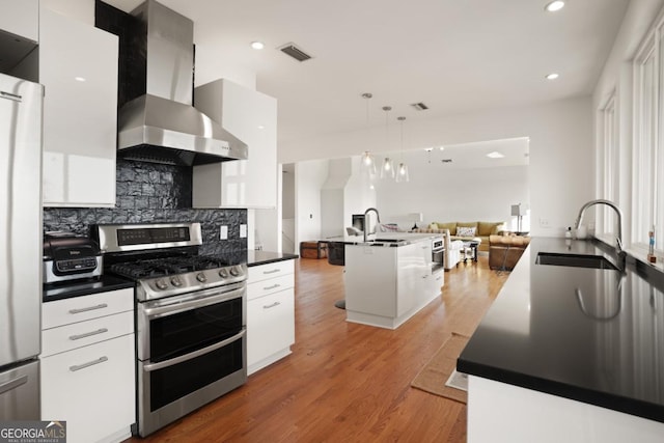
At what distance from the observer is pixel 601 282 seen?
1.55 meters

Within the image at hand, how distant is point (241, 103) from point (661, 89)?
279 cm

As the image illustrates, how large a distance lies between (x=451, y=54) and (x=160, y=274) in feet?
9.67

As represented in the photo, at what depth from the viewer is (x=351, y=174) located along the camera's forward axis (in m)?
10.7

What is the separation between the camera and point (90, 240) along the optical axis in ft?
6.59

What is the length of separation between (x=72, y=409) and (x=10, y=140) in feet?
4.12

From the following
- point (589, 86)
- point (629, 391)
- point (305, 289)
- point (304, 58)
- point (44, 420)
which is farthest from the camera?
point (305, 289)

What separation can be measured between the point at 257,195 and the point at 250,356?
1294mm

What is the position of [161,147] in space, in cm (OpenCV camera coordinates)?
(-108, -47, 218)

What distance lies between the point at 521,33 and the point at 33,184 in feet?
10.8

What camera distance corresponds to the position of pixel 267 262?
8.67 ft

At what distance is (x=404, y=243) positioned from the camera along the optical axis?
3850 millimetres

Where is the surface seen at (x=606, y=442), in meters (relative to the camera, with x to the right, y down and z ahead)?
(0.50, 0.40, 0.63)

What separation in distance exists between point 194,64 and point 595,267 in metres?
3.57

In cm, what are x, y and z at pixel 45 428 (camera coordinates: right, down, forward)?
(-124, 90, 149)

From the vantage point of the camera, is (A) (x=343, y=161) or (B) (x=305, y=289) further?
(A) (x=343, y=161)

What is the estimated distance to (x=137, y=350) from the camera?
1880 mm

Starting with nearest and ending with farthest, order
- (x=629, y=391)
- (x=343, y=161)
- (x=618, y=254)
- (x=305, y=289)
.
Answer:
1. (x=629, y=391)
2. (x=618, y=254)
3. (x=305, y=289)
4. (x=343, y=161)

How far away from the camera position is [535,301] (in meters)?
1.20

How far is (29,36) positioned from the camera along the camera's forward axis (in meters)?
1.64

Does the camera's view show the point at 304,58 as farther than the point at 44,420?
Yes

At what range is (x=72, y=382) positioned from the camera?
5.39 ft

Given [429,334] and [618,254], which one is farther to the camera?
[429,334]
